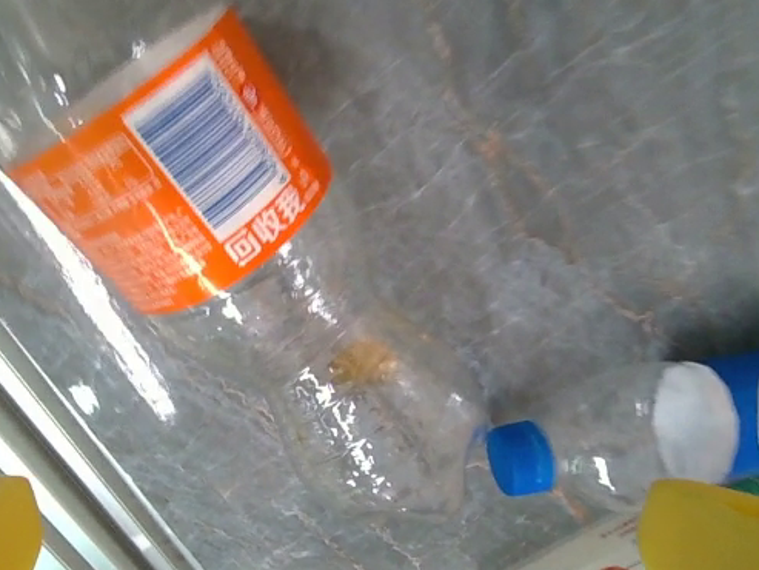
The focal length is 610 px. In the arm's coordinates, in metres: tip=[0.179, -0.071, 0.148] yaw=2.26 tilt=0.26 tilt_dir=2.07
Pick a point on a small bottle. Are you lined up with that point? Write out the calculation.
Small bottle: pixel (96, 63)
Going straight down, the gripper lands at: (267, 290)
Gap right in the image ≈ -0.032 m
Gap up in the image ≈ 0.055 m
Image right, in the arm's axes = (cos(yaw), sin(yaw)) = (cos(2.26), sin(2.26)) = (-0.636, 0.772)
Image up, in the arm's axes = (-sin(yaw), cos(yaw)) = (-0.772, -0.636)
Move = gap right × image right + gap up × image up = -0.032 × (-0.636, 0.772) + 0.055 × (-0.772, -0.636) = (-0.022, -0.060) m
Goal = tip + move = (0.179, -0.071) + (-0.022, -0.060) = (0.157, -0.131) m
Distance to move = √((-0.022)² + (-0.060)²) = 0.064 m
Lined up (within 0.02 m)? 0.064 ≥ 0.02, so no
